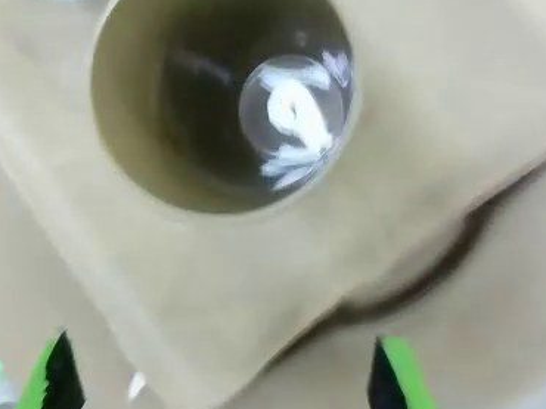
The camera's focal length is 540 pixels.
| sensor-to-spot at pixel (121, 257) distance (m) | 0.325 |
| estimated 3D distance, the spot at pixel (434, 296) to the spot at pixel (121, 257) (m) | 0.194 |
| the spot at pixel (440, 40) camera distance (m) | 0.286 |
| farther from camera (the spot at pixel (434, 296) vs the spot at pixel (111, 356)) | spot at pixel (111, 356) |
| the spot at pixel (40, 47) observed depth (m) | 0.331 |
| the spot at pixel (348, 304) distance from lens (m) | 0.308 |
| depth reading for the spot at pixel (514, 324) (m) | 0.302 |
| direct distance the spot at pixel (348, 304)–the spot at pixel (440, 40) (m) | 0.160 |
